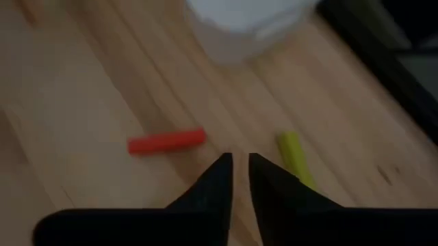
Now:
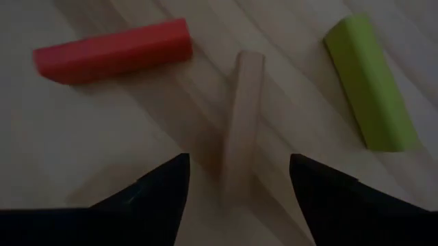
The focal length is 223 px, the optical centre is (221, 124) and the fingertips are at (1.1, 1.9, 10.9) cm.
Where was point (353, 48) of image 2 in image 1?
[288, 148]
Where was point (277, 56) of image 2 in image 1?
[250, 145]
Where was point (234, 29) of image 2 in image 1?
[228, 129]
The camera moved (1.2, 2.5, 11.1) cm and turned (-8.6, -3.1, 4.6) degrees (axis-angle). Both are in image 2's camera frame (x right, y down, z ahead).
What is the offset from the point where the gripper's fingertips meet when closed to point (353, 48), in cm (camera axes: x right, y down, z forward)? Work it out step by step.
Match in image 1: (288, 148)
Lens distortion: small
With the camera's turn undone = (288, 148) rotated by (8.6, 3.1, -4.6) degrees = (302, 109)
Disparity in y = 109 − 48 = 61 px
Pixels from centre = 109 − 124 = -15 px
Depth = (focal length × move down − pixels from centre × move ahead) ÷ disparity = (223 × 2.5 − (-15) × 11.1) ÷ 61 = (557.5 − (-166.5)) ÷ 61 = 724 ÷ 61 = 11.9 cm
Right of the camera = (x − centre x) × depth ÷ focal length = (353 − 221) × 11.9 ÷ 223 = 7.0 cm
Down from the camera = (y − centre y) × depth ÷ focal length = (48 − 124) × 11.9 ÷ 223 = -4.1 cm
Offset = (right, down, depth) − fingertips = (7.0, -4.1, 11.9) − (1.1, 1.9, 10.9) = (5.9, -6.0, 1.0) cm
Would closing now pinch that exact spot? no
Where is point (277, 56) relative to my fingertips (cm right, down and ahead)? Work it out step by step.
Match in image 1: (250, 145)
Lens distortion: small
With the camera's turn undone = (250, 145) rotated by (8.6, 3.1, -4.6) degrees = (263, 109)
Disparity in y = 109 − 56 = 53 px
Pixels from centre = 109 − 124 = -15 px
Depth = (focal length × move down − pixels from centre × move ahead) ÷ disparity = (223 × 2.5 − (-15) × 11.1) ÷ 53 = (557.5 − (-166.5)) ÷ 53 = 724 ÷ 53 = 13.7 cm
Right of the camera = (x − centre x) × depth ÷ focal length = (277 − 221) × 13.7 ÷ 223 = 3.4 cm
Down from the camera = (y − centre y) × depth ÷ focal length = (56 − 124) × 13.7 ÷ 223 = -4.2 cm
Offset = (right, down, depth) − fingertips = (3.4, -4.2, 13.7) − (1.1, 1.9, 10.9) = (2.3, -6.1, 2.8) cm
Would closing now pinch that exact spot? no
